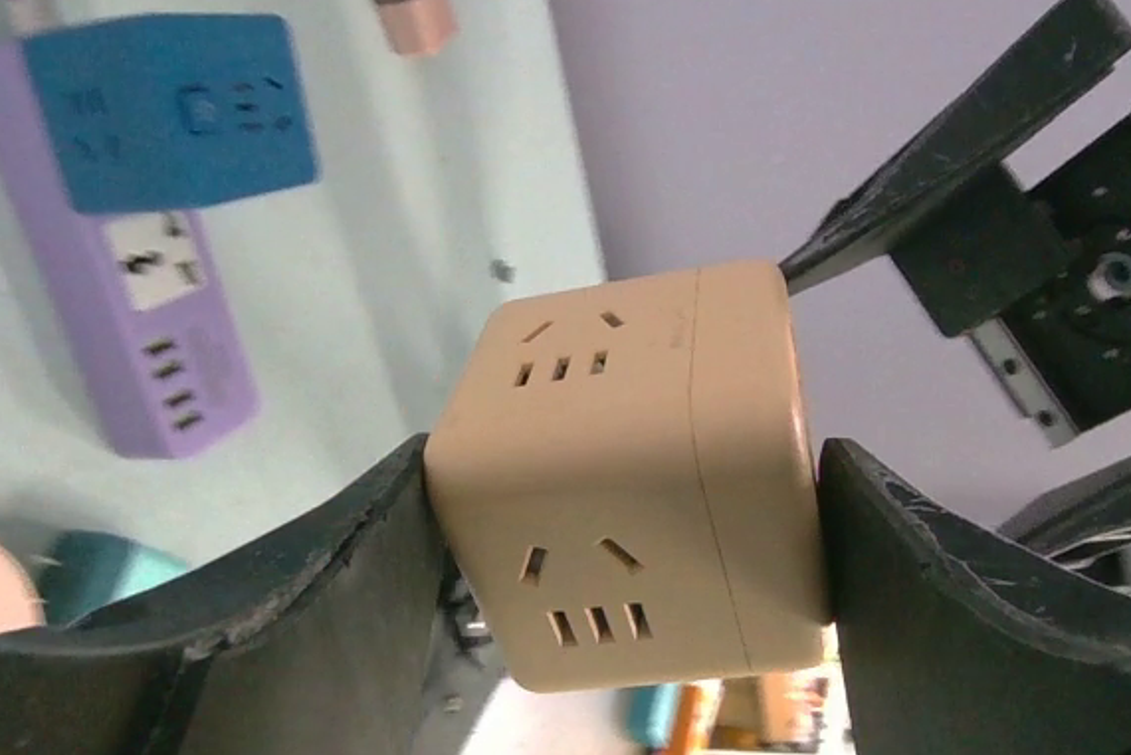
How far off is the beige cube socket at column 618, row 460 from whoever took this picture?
Depth: 4.7 inches.

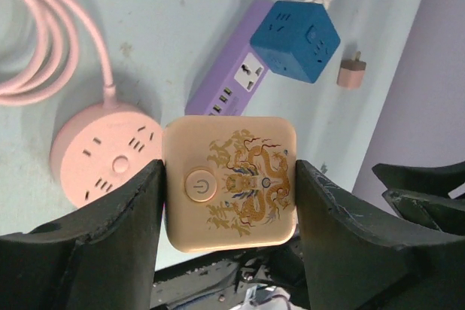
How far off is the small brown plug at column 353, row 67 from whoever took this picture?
Depth: 20.7 inches.

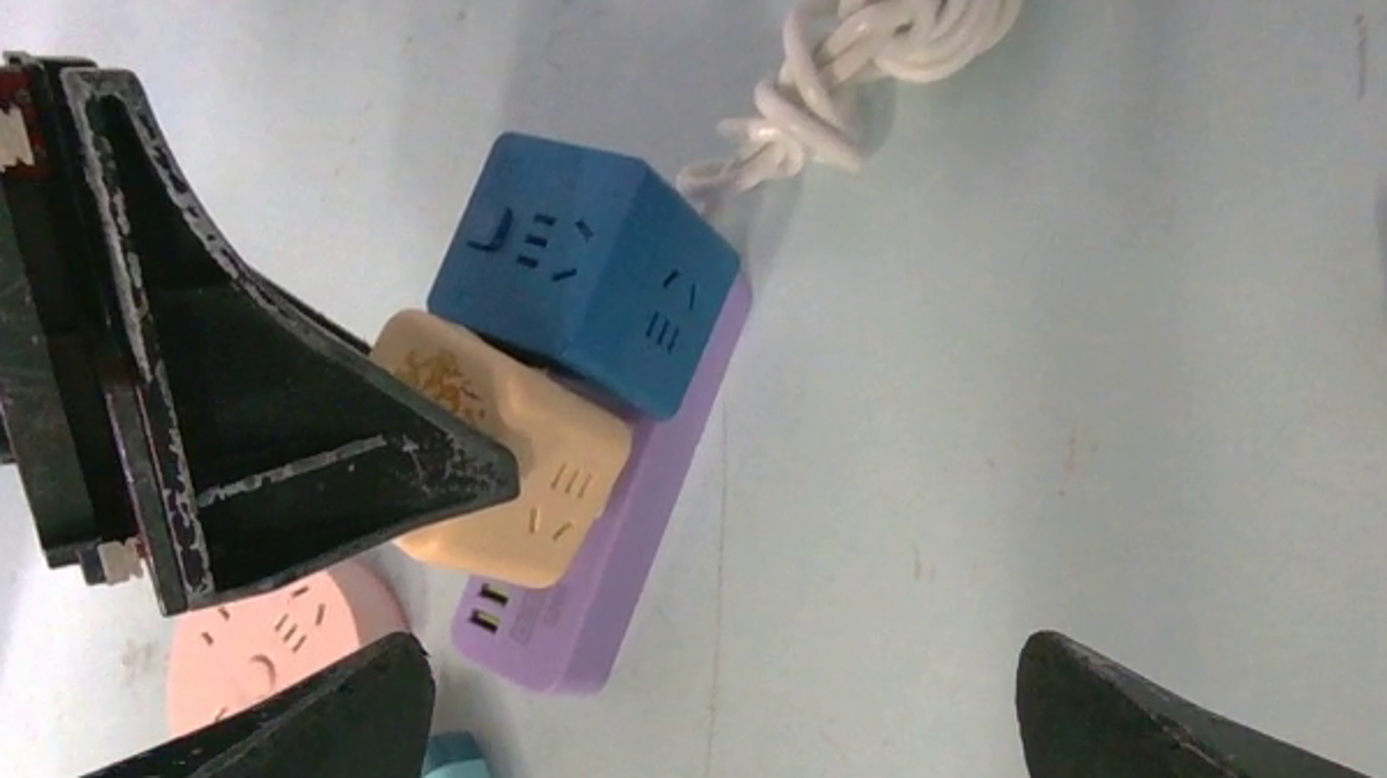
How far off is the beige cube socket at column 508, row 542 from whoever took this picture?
Depth: 10.4 inches.

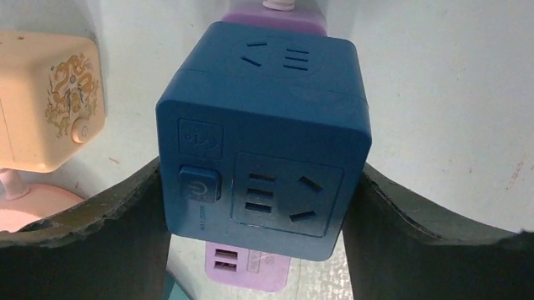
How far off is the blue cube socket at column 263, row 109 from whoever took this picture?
Depth: 3.9 inches.

